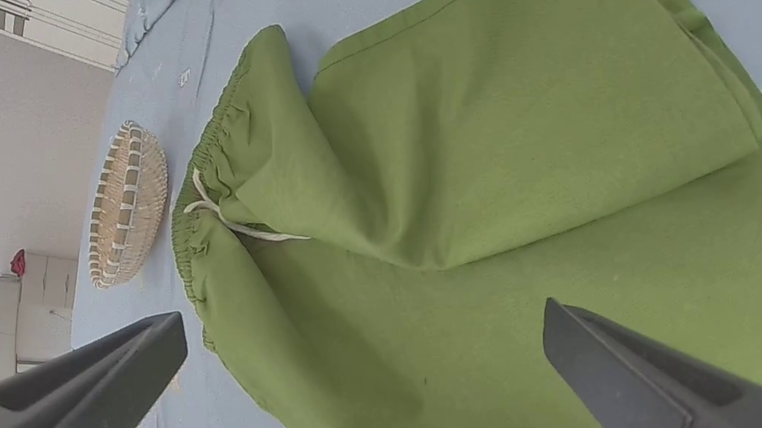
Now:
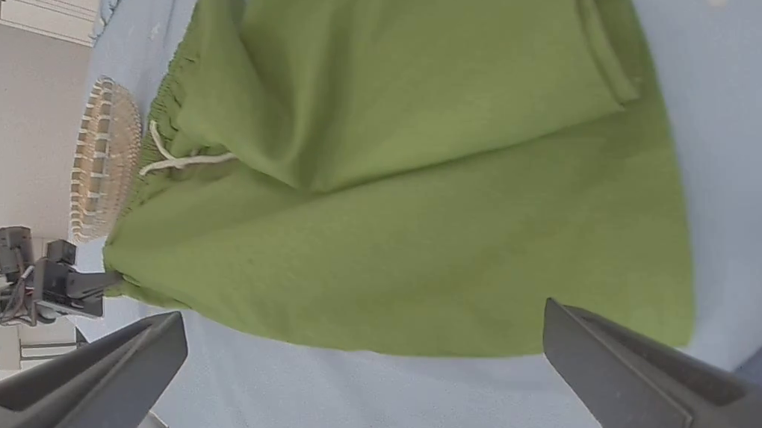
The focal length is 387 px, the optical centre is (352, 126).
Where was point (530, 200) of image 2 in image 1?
hidden
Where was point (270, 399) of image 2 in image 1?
out of view
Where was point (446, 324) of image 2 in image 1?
out of view
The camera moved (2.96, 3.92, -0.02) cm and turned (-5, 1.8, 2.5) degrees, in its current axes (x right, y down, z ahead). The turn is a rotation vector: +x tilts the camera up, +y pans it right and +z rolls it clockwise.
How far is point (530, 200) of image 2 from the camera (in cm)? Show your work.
Same point in image 1: hidden, so can't triangulate
Depth by eye ≈ 16.2 cm
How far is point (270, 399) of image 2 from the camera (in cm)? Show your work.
Same point in image 1: out of view, so can't triangulate
Depth by eye ≈ 26.3 cm
